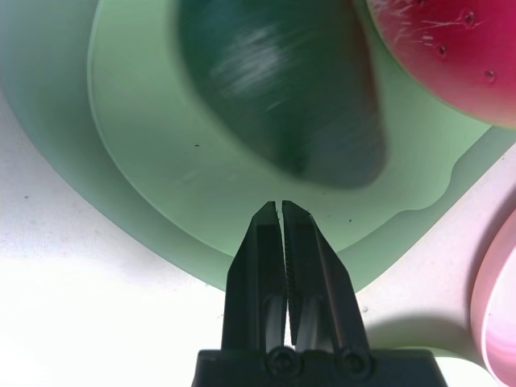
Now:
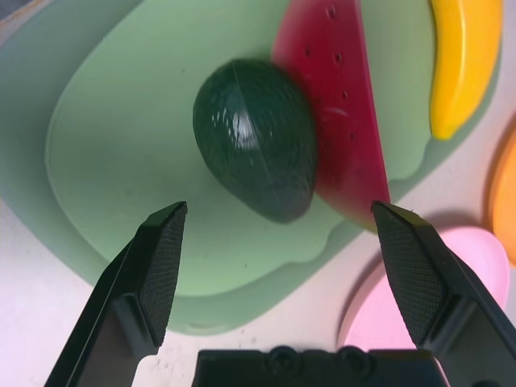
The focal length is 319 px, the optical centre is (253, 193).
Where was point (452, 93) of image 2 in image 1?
out of view
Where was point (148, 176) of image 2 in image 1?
[219, 123]
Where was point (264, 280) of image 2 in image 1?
[374, 237]
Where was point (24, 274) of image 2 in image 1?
[103, 258]
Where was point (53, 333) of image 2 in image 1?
[145, 320]
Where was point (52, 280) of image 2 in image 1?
[133, 263]
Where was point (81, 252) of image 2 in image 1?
[158, 227]
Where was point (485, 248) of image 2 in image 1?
out of view
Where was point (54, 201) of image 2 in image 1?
[117, 170]
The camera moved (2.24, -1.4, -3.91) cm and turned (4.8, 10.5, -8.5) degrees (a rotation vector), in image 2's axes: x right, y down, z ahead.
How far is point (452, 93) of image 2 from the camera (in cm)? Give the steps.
In image 1: out of view, so can't triangulate
Estimated depth: about 21.2 cm
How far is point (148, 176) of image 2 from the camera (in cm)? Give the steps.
In image 1: (219, 123)
Lens distortion: small
With the camera's turn undone = (219, 123) rotated by (-4.8, -10.5, 8.5) degrees = (168, 140)
Shift in y = 140 - 176 = -36 px
Pixels from centre = 140 - 193 = -53 px
Depth = (focal length * move down - pixels from centre * move ahead) / shift = (319 * (-1.4) - (-53) * (-3.91)) / (-36) = (-446.6 - 207.23) / (-36) = -653.83 / (-36) = 18.2 cm
